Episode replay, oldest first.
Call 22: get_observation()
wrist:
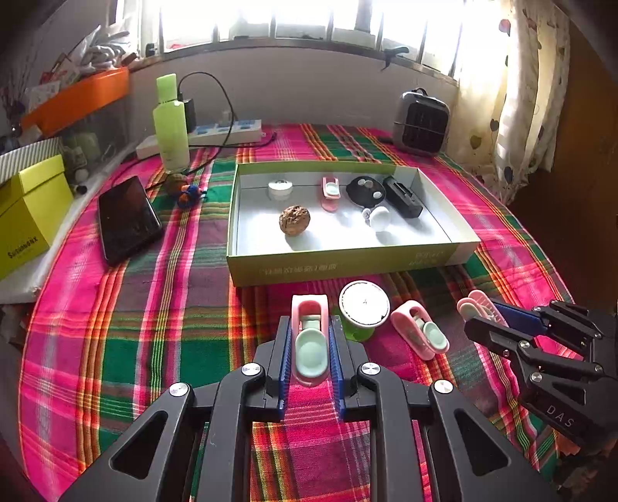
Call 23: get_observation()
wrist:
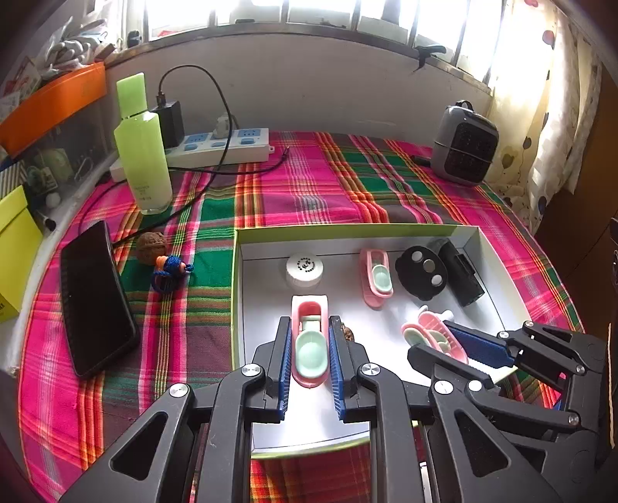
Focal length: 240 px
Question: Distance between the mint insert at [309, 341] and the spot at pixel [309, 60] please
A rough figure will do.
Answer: 19 inches

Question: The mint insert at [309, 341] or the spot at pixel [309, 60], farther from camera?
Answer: the spot at pixel [309, 60]

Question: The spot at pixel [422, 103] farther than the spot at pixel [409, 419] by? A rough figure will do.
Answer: 15 inches

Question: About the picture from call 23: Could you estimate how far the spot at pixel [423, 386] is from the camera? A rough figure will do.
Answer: 3 inches

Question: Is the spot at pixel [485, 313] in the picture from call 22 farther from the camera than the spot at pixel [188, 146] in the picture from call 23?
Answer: no

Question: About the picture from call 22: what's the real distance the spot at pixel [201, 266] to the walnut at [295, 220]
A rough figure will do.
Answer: 4 inches

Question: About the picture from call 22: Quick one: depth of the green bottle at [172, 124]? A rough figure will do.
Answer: 10 inches

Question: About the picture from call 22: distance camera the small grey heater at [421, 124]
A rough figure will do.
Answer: 15 inches

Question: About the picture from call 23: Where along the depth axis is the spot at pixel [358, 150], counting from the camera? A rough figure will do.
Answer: 14 inches

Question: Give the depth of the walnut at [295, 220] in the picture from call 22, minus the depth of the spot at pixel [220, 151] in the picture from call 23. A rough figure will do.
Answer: -3 inches

